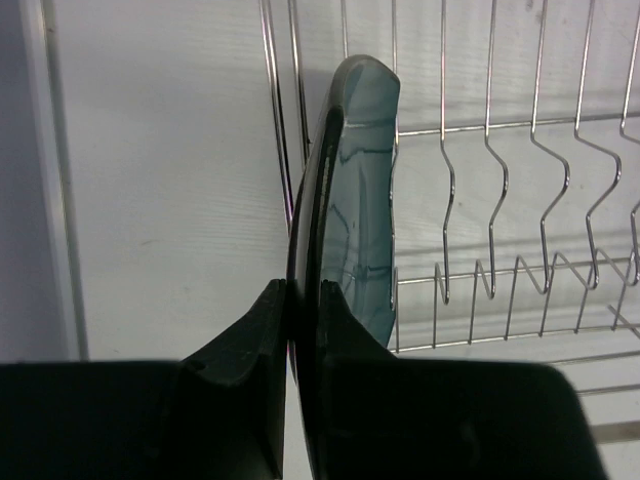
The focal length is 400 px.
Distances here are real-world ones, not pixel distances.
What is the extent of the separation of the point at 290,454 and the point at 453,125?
13.13 inches

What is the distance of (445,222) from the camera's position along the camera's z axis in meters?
0.302

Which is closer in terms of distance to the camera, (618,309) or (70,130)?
(70,130)

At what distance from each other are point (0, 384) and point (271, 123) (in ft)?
0.848

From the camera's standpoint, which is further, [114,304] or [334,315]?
[114,304]

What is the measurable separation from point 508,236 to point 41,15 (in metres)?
0.353

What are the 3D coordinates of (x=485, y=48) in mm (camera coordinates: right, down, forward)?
(109, -126, 263)

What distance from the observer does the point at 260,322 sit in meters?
0.102

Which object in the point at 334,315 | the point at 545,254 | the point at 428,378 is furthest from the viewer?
the point at 545,254

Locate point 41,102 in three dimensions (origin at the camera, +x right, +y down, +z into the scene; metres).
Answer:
(-0.184, -0.091, 0.263)

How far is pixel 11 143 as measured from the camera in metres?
0.268

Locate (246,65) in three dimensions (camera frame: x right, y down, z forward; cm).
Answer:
(-4.8, -11.3, 26.1)

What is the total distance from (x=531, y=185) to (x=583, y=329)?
0.148 meters

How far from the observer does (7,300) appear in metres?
0.299

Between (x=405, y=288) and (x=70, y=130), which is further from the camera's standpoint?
(x=405, y=288)

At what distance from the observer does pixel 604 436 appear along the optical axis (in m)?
0.398

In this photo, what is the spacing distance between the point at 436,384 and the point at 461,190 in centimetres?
28.6

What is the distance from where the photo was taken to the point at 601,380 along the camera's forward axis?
37.3 cm

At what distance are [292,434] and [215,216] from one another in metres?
0.225

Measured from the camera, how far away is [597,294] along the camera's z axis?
1.110ft

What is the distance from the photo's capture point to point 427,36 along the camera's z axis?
0.258m

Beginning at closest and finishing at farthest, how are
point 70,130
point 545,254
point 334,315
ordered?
point 334,315, point 70,130, point 545,254

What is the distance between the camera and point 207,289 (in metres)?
0.319
